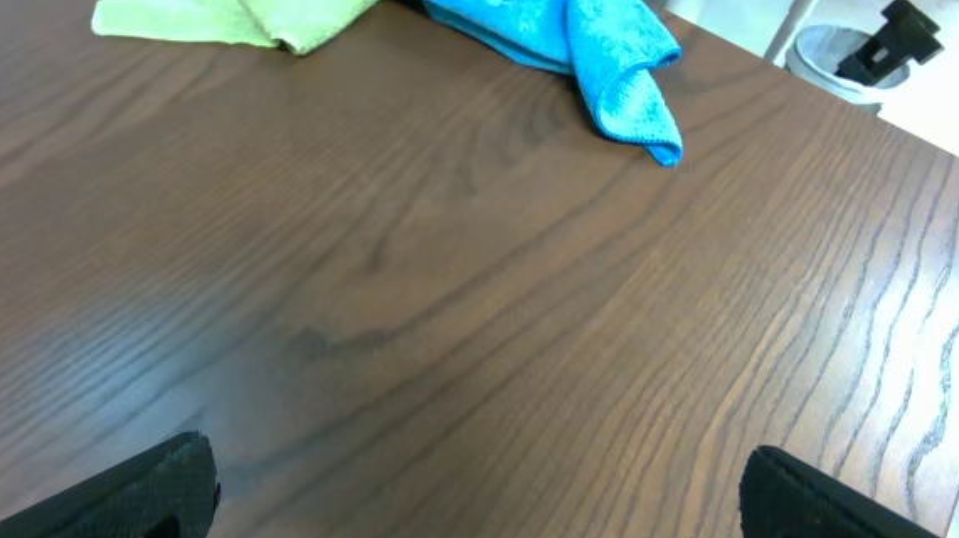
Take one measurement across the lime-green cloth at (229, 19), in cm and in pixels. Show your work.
Actual size ≈ 17.4 cm
Edge pixels: (93, 19), (352, 19)
Size in pixels = 352 − 93 = 259 px
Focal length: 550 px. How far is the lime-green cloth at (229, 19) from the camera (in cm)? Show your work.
Distance from the camera = focal length × actual size ÷ size in pixels = 550 × 17.4 ÷ 259 = 36.9 cm
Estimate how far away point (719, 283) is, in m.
0.293
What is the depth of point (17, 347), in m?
0.237
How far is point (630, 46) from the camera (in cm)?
34.1
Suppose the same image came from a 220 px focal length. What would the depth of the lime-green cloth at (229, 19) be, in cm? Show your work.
Distance from the camera = focal length × actual size ÷ size in pixels = 220 × 17.4 ÷ 259 = 14.8 cm
